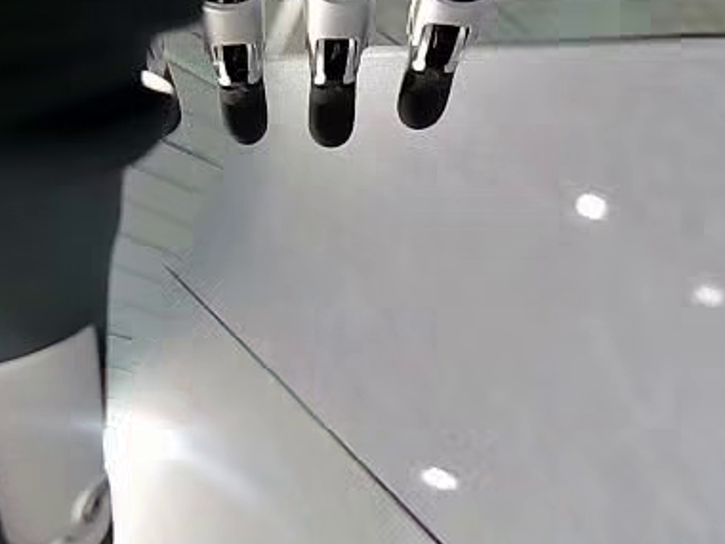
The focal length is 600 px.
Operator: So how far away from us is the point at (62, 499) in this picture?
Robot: 7 centimetres
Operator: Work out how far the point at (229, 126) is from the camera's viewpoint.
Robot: 22 centimetres
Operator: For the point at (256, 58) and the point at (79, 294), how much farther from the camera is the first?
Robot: 12 centimetres
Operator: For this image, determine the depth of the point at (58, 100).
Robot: 5 centimetres
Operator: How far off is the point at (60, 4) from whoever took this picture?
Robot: 4 centimetres
